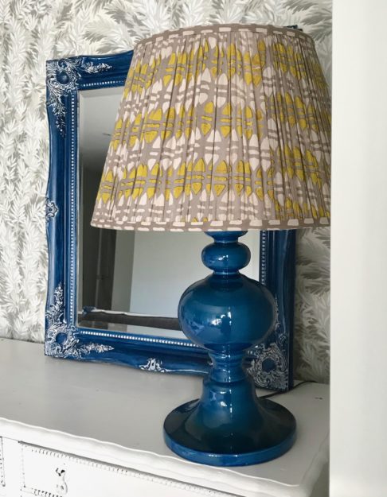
### Would the mirror glass go between two walls 0.2m apart? Return a boolean.
False

### Looking at the picture, what's the actual width of the table lamp? Use meters. Leave out the unit.
0.31

### Quick question, how long is the circular base plate? Use meters. Leave out the unit.
0.19

